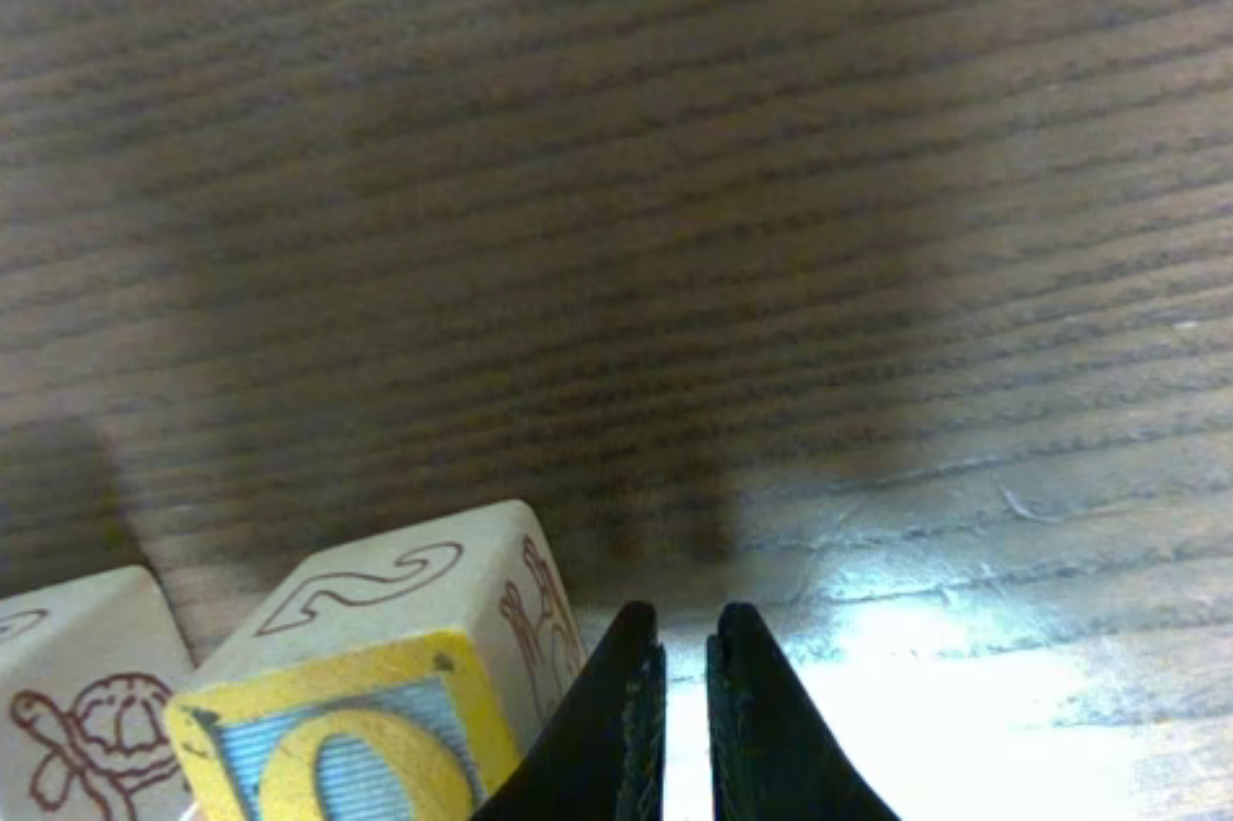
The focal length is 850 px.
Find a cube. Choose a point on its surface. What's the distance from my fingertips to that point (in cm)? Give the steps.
Where the fingertips would meet: at (671, 654), depth ≈ 9.5 cm
Cube: at (366, 708), depth ≈ 7.6 cm
Forward = object depth - fingertip depth = 7.6 - 9.5 = -1.9 cm
Right of the fingertips ≈ -2.7 cm
Down from the fingertips ≈ -0.2 cm
Distance = √(forward² + right² + down²) = √((-1.9)² + (-2.7)² + (-0.2)²) = 3.3 cm
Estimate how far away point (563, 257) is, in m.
0.096
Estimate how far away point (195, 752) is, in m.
0.077
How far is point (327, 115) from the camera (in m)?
0.094
